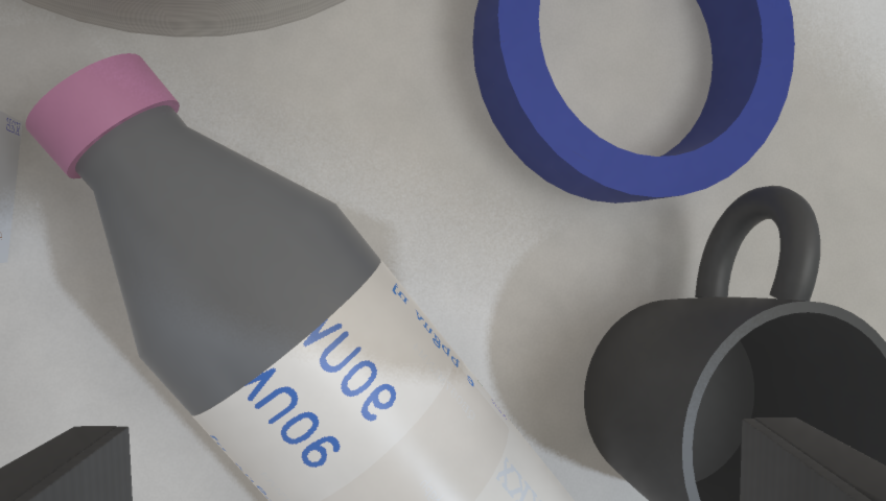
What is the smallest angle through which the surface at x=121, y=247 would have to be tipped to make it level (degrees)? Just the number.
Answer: 52
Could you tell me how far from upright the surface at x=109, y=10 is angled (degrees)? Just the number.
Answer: 0
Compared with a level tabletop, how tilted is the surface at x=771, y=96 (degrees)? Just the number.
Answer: 0
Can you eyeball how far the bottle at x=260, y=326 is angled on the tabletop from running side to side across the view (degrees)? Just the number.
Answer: 51
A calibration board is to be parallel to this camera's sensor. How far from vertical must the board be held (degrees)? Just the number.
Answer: 75
